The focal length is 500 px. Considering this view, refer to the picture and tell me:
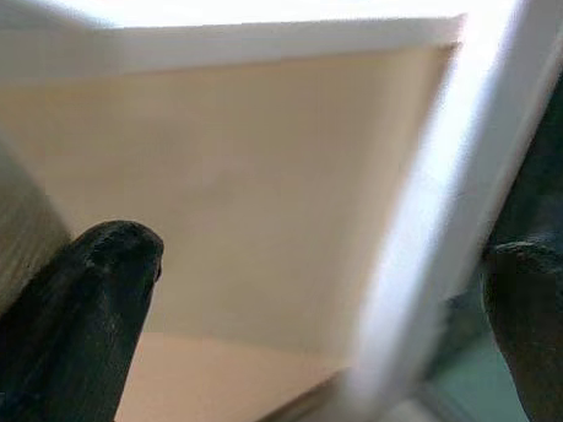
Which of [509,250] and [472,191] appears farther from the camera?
[472,191]

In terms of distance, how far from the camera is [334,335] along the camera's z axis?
2.967 feet

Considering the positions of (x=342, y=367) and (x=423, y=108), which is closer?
(x=423, y=108)

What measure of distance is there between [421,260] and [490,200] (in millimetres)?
133

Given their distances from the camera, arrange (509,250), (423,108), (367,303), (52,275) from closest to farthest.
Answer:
(52,275)
(509,250)
(423,108)
(367,303)

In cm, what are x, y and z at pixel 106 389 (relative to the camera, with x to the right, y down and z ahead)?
(-2.7, 2.8, 7.7)

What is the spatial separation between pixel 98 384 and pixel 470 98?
0.61m

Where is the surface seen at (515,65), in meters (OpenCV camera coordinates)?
(0.278, -0.172, 0.587)

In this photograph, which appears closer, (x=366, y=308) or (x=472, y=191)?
(x=472, y=191)

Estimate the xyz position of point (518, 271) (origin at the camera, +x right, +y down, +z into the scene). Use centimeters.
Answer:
(4.2, 1.1, 8.8)

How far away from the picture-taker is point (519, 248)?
0.09 metres

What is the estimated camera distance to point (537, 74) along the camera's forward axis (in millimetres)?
619

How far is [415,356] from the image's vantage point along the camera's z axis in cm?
90.4

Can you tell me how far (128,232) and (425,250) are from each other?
0.68m

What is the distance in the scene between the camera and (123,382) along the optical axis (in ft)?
0.28

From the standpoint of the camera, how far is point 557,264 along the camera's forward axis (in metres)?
0.08

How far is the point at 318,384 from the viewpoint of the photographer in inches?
39.20

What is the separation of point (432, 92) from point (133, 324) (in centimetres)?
63.4

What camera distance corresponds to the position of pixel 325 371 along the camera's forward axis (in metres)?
0.97

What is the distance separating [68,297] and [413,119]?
661 millimetres

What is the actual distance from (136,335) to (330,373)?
3.128 feet

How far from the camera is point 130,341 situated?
8.7 centimetres

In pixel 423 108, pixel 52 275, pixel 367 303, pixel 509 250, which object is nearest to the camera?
pixel 52 275
